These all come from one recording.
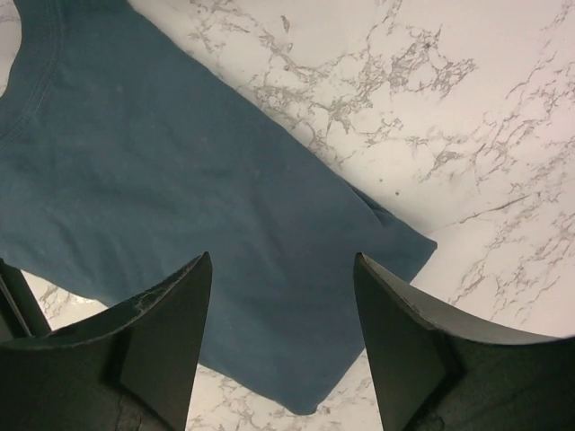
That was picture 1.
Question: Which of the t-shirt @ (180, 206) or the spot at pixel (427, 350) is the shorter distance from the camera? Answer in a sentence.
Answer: In this photo, of the t-shirt @ (180, 206) and the spot at pixel (427, 350), the one closer to the camera is the spot at pixel (427, 350).

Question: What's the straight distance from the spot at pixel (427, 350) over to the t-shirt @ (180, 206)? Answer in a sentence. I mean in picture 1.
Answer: As the crow flies, the spot at pixel (427, 350) to the t-shirt @ (180, 206) is 10.9 in.

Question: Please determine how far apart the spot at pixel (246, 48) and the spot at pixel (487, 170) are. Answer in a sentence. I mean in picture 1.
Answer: In the real scene, the spot at pixel (246, 48) and the spot at pixel (487, 170) are separated by 10.9 in, point to point.

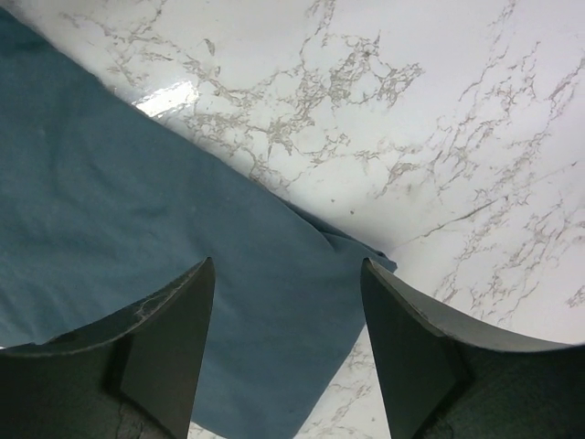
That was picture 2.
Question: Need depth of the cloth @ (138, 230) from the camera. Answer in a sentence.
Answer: The depth of the cloth @ (138, 230) is 12.0 in.

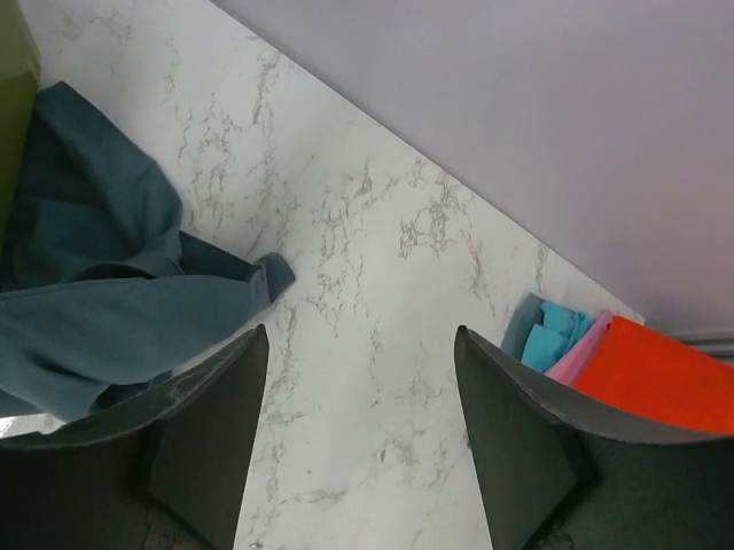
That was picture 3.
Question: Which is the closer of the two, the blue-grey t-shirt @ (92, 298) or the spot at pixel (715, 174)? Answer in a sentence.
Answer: Of the blue-grey t-shirt @ (92, 298) and the spot at pixel (715, 174), the shallower in depth is the blue-grey t-shirt @ (92, 298).

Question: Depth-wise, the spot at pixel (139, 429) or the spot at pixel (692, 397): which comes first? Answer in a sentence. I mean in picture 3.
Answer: When the spot at pixel (139, 429) and the spot at pixel (692, 397) are compared by distance to the camera, the closer is the spot at pixel (139, 429).

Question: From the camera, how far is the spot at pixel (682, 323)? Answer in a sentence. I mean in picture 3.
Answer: The spot at pixel (682, 323) sits 24.2 in from the camera.

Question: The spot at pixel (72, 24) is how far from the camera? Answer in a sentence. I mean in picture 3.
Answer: The image puts the spot at pixel (72, 24) at a depth of 18.4 in.

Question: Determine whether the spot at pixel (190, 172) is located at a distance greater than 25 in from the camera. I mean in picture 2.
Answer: no

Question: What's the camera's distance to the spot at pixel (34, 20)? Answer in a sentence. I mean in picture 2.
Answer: From the lens, the spot at pixel (34, 20) is about 11.2 in away.

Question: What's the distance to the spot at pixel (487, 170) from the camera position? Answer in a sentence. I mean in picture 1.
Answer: Looking through the camera, the spot at pixel (487, 170) is about 14.6 in away.

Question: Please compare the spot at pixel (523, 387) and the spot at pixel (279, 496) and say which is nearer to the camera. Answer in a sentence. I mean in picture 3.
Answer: Of the spot at pixel (523, 387) and the spot at pixel (279, 496), the shallower in depth is the spot at pixel (523, 387).

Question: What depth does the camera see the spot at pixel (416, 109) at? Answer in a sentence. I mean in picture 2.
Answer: The estimated depth of the spot at pixel (416, 109) from the camera is 13.4 in.

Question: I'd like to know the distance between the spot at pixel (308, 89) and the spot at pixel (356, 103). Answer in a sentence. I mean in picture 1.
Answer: The estimated distance from the spot at pixel (356, 103) to the spot at pixel (308, 89) is 1.9 in.

